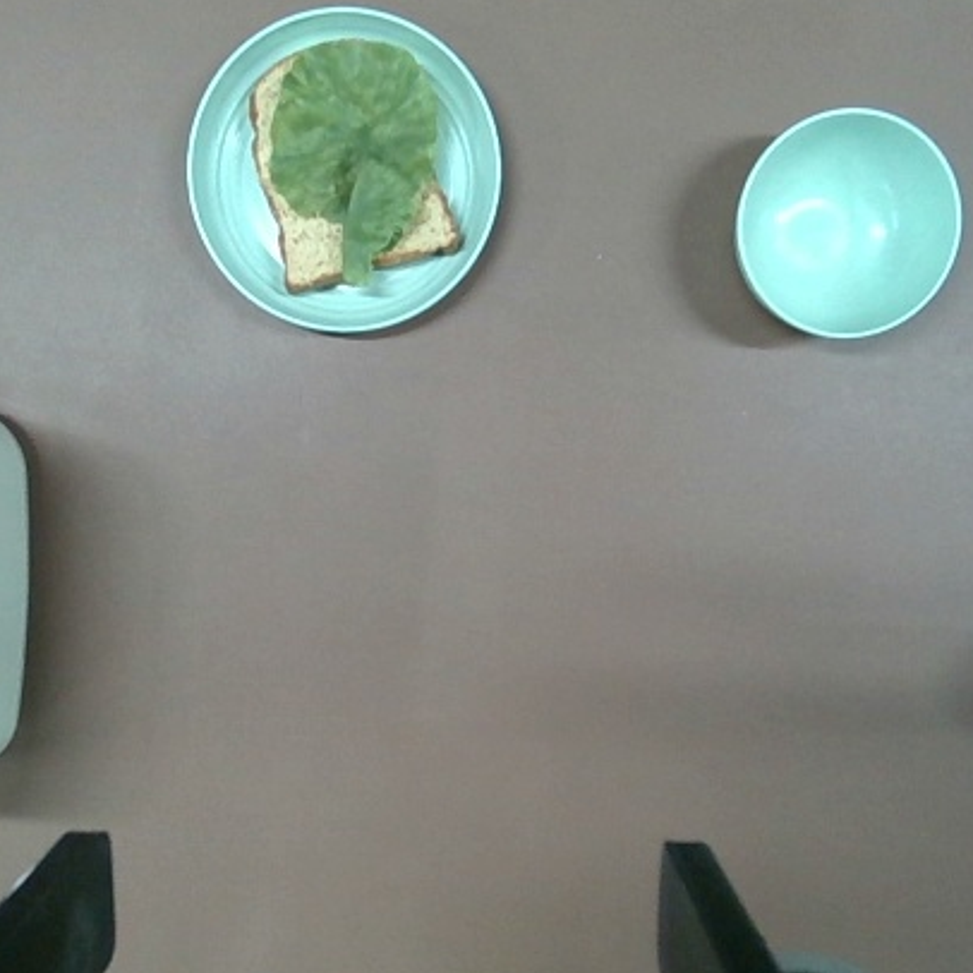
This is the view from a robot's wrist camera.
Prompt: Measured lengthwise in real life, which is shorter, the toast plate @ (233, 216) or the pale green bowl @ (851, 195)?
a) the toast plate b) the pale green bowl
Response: b)

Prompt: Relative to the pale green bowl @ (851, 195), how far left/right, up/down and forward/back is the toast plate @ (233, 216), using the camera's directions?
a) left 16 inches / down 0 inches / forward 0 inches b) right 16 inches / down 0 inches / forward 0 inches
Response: a)

